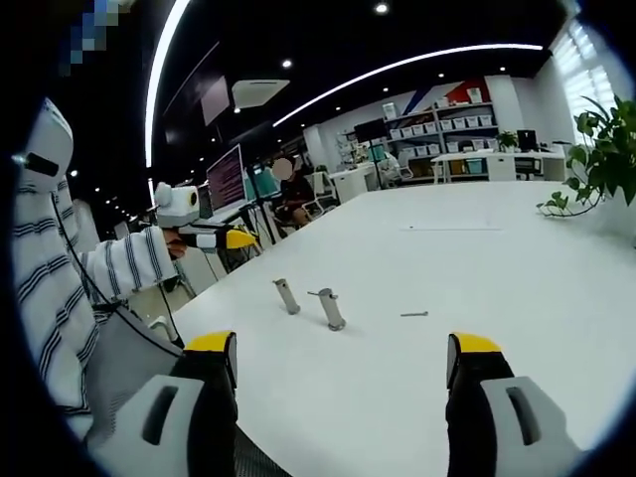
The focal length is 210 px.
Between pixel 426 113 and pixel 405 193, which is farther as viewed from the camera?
pixel 426 113

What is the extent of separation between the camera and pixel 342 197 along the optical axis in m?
3.704

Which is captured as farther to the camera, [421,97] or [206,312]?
[421,97]

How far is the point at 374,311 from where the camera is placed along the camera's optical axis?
0.305 m

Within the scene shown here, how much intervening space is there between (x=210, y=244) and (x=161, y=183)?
139 mm

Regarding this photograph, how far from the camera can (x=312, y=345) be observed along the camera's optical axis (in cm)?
27.3

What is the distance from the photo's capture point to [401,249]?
45.9cm

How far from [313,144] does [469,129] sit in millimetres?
4373

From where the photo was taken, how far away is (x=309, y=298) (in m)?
0.389

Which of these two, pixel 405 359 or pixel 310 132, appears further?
pixel 310 132

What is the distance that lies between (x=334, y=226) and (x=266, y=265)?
0.977ft

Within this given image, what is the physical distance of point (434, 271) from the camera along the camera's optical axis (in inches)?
13.60

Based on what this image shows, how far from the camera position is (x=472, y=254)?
0.348 m

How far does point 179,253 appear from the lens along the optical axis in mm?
295

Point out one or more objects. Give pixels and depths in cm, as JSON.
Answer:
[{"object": "loose cotter pin", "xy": [414, 314], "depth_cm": 27.1}]

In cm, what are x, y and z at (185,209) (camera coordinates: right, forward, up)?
(-23.2, 27.3, 5.5)

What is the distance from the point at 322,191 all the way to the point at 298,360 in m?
3.470

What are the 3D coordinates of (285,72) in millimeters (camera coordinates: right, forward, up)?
(-699, 2362, 2611)
